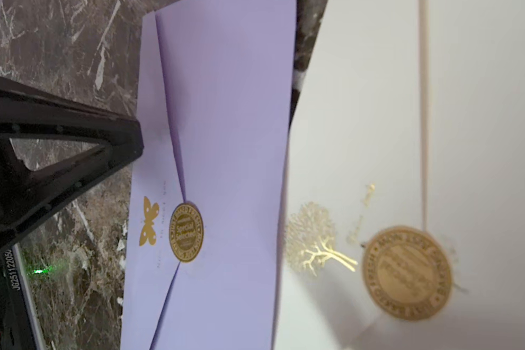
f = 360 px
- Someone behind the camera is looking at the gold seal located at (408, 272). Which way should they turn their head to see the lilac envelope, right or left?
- left
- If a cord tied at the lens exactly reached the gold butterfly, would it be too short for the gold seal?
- no
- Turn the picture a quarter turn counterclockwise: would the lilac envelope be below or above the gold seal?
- below
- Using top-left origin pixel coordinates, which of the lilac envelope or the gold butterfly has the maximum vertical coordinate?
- the gold butterfly
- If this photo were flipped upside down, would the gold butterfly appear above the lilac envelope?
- yes
